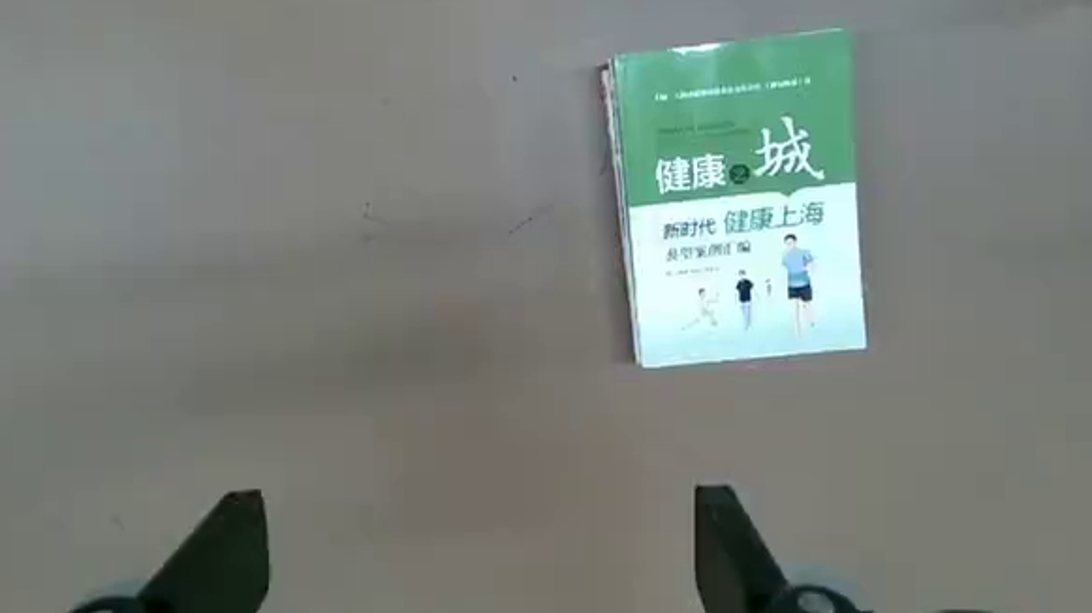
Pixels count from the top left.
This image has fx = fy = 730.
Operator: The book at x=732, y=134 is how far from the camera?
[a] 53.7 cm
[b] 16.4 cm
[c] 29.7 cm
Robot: a
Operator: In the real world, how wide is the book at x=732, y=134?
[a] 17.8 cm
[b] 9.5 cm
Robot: a
